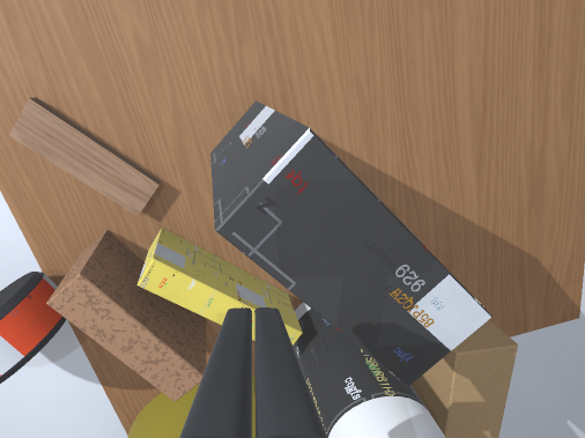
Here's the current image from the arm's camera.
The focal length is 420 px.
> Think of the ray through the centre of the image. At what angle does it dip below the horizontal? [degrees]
69
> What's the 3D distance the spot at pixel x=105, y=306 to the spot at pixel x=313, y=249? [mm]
149
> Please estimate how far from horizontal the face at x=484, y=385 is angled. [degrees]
0
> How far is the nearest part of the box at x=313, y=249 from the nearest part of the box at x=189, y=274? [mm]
45
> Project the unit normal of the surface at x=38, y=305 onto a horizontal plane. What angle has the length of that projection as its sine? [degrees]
71
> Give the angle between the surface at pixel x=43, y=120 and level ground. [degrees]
0
